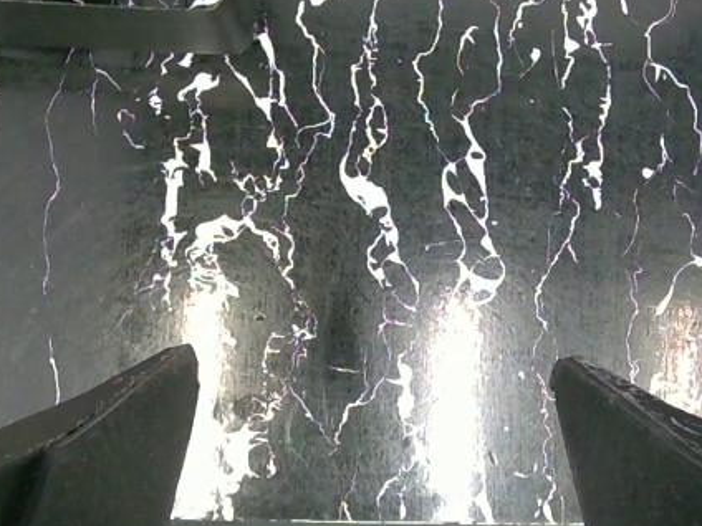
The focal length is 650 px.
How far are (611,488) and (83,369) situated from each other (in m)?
0.289

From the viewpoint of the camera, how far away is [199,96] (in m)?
0.346

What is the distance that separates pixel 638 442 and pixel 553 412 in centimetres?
25.3

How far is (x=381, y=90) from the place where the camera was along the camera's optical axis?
34.9 centimetres

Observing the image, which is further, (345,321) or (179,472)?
(345,321)

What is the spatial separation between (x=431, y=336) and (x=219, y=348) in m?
0.111

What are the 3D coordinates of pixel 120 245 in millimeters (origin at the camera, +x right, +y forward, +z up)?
(-119, 340, 9)

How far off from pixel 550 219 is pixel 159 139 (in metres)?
0.212

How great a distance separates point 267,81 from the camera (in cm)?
34.8

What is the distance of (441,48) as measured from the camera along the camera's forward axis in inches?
13.85

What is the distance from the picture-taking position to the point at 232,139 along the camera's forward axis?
34.5 cm

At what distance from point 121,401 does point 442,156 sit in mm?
269

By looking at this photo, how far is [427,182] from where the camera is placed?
347 mm

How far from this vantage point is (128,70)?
346 mm

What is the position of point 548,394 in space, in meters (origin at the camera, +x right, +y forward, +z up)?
(0.108, 0.343, -0.072)

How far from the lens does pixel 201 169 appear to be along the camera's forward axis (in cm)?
34.4

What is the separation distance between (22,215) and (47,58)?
8.2 cm

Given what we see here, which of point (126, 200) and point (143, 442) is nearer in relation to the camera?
point (143, 442)

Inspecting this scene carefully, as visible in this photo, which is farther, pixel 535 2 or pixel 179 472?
pixel 535 2

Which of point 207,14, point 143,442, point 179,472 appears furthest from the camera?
point 207,14

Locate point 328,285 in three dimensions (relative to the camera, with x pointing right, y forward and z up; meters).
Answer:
(-0.011, 0.343, -0.012)

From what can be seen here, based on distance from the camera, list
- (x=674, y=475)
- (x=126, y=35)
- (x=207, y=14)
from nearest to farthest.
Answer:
(x=674, y=475) < (x=207, y=14) < (x=126, y=35)

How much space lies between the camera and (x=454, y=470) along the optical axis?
0.339m
